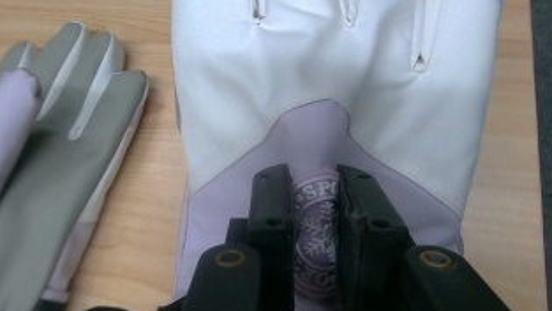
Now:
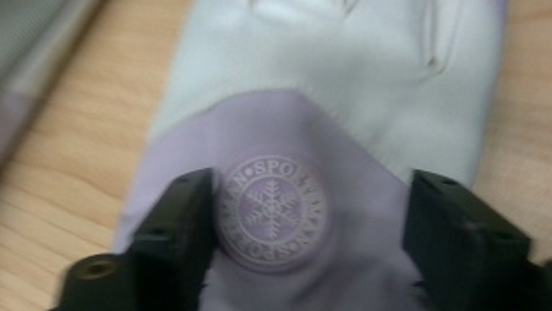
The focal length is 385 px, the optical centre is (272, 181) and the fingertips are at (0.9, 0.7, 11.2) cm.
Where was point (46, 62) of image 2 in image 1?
[101, 193]
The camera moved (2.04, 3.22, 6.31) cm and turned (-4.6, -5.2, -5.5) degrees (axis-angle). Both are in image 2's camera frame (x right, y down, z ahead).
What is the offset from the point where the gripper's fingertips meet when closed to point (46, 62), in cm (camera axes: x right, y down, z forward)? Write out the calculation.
Match in image 1: (101, 193)
Lens distortion: small
With the camera's turn undone = (101, 193) rotated by (4.6, 5.2, 5.5) degrees = (142, 148)
Shift in x = 142 - 46 = 96 px
Pixels from centre = 142 - 272 = -130 px
Depth = (focal length · move right - pixels from centre · move ahead) / shift = (385 · 2.04 - (-130) · 6.31) / 96 = (785.4 - (-820.3)) / 96 = 1605.7 / 96 = 16.7 cm
Right of the camera = (x - centre x) · depth / focal length = (46 - 272) · 16.7 / 385 = -9.8 cm
Down from the camera = (y - centre y) · depth / focal length = (62 - 181) · 16.7 / 385 = -5.2 cm
From the fingertips = (right, down, depth) - fingertips = (-9.8, -5.2, 16.7) - (0.9, 0.7, 11.2) = (-10.7, -5.9, 5.5) cm
Would closing now pinch that exact spot? no
